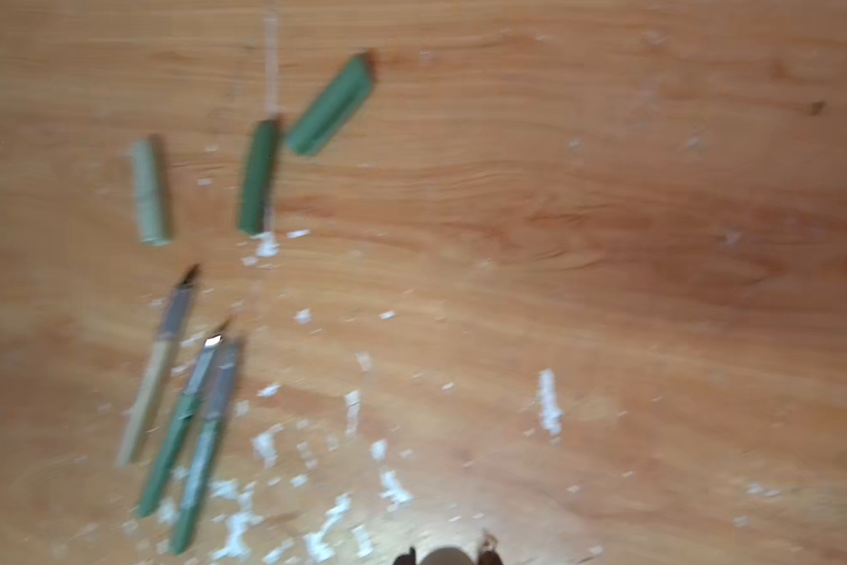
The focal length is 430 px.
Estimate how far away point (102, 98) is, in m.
0.28
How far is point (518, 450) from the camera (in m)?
0.21
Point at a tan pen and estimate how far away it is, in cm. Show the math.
Location: (179, 303)
Opposite edges: (123, 464), (192, 267)
Span in the image = sqrt((192 - 123)**2 + (464 - 267)**2) = 209 px
Actual span ~ 12.3 cm
Depth = focal length * actual span / span in the image = 430 * 12.3 / 209 = 25.3 cm
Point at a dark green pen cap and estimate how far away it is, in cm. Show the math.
Location: (347, 91)
Opposite edges: (295, 152), (368, 66)
Span in the image = sqrt((368 - 295)**2 + (152 - 66)**2) = 113 px
Actual span ~ 5.7 cm
Depth = focal length * actual span / span in the image = 430 * 5.7 / 113 = 21.7 cm
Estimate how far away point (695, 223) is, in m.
0.19
